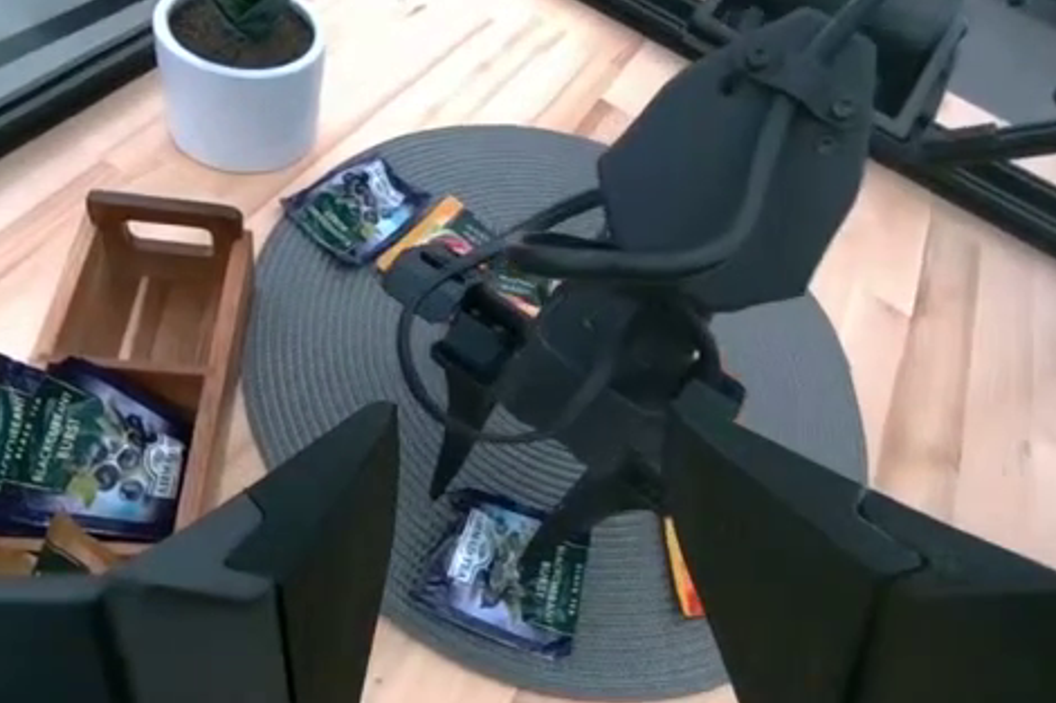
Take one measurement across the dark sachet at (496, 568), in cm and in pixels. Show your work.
Real size ≈ 7.1 cm
Endpoints: (437, 547), (580, 599)
Apparent size = √((580 - 437)² + (599 - 547)²) = 152 px
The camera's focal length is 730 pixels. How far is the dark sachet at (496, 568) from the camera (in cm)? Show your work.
Distance from the camera = focal length × real size / apparent size = 730 × 7.1 / 152 = 34.1 cm
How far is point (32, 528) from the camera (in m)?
0.27
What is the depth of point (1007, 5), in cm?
301.4
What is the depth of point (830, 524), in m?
0.07
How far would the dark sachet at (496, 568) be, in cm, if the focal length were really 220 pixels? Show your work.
Distance from the camera = focal length × real size / apparent size = 220 × 7.1 / 152 = 10.3 cm
